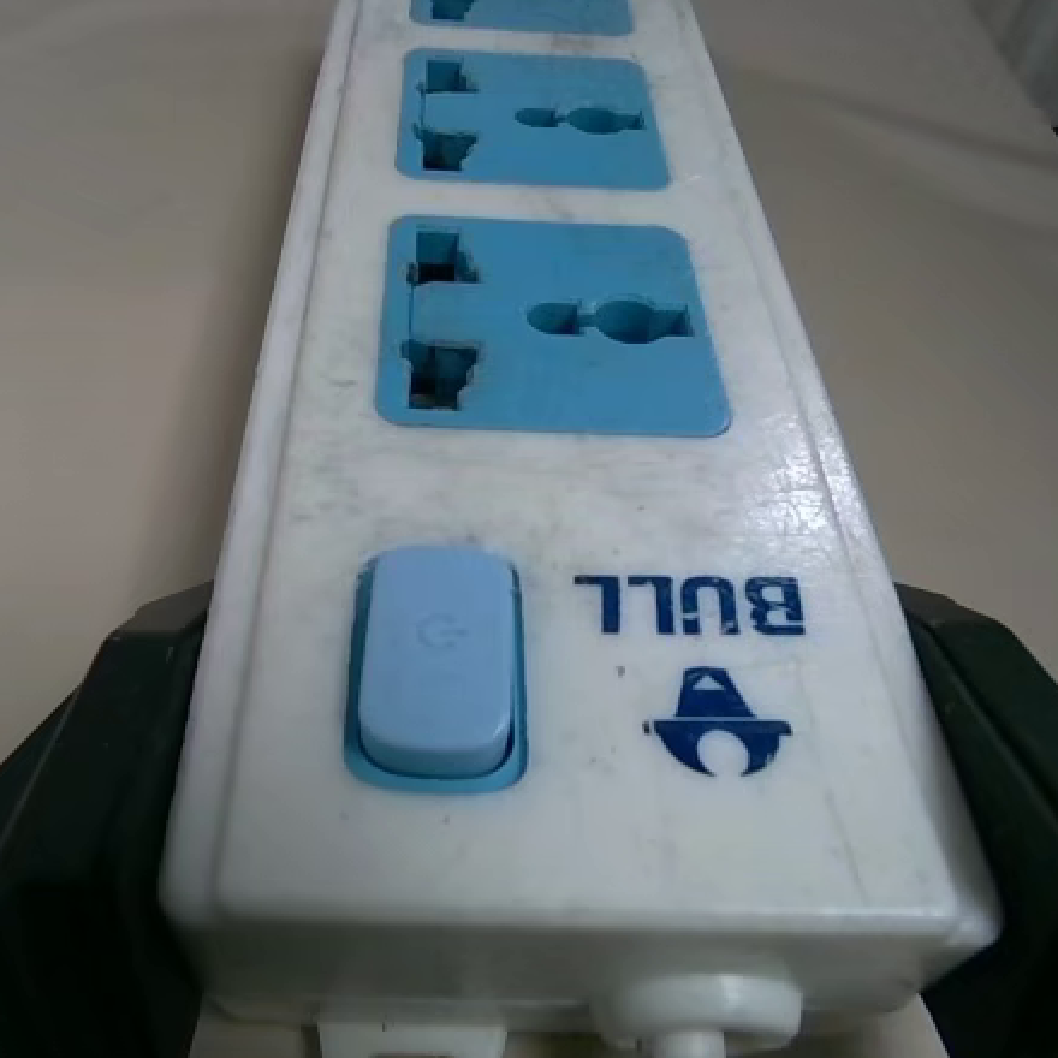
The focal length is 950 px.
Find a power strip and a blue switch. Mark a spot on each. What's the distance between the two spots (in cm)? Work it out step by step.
Power strip: pixel (566, 749), depth ≈ 6.8 cm
Blue switch: pixel (438, 717), depth ≈ 6.6 cm
Gap across the image ≈ 0.9 cm
Depth gap = 6.8 - 6.6 = 0.2 cm
Distance = √(gap across the image² + depth gap²) = √(0.9² + 0.2²) = 0.9 cm
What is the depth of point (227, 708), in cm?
6.9
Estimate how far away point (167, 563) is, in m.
0.11
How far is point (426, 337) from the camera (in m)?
0.10
